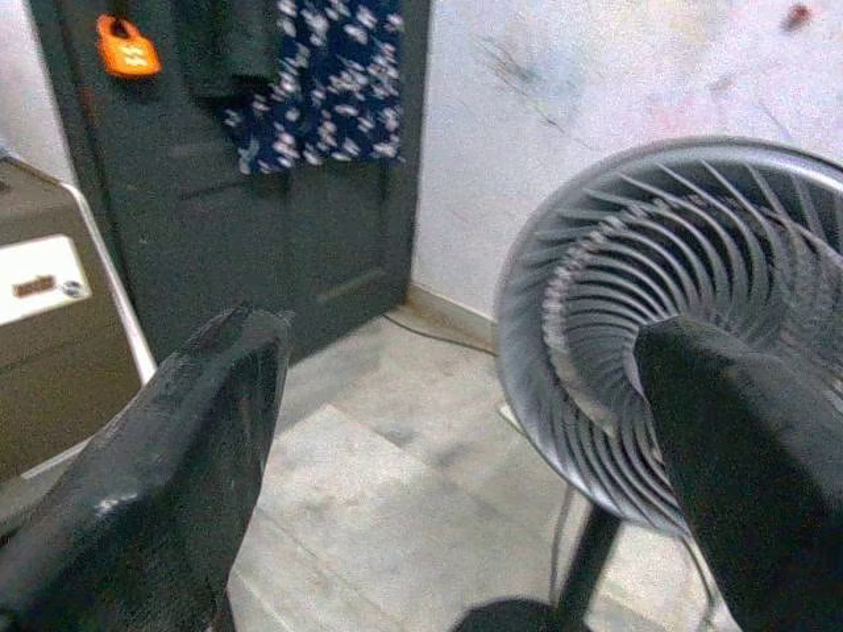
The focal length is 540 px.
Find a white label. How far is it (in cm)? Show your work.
Pixel: (42, 275)
Opposite edges: (26, 242), (46, 310)
Apparent size = √((46 - 26)² + (310 - 242)²) = 71 px
True size ≈ 5.2 cm
Depth = focal length × true size / apparent size = 540 × 5.2 / 71 = 39.5 cm
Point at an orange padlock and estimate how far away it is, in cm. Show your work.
Pixel: (129, 58)
Opposite edges: (100, 53), (145, 38)
Apparent size = √((145 - 100)² + (53 - 38)²) = 47 px
True size ≈ 6.6 cm
Depth = focal length × true size / apparent size = 540 × 6.6 / 47 = 75.8 cm
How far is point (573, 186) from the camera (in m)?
0.330
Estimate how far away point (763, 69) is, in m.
0.888
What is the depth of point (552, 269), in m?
0.355
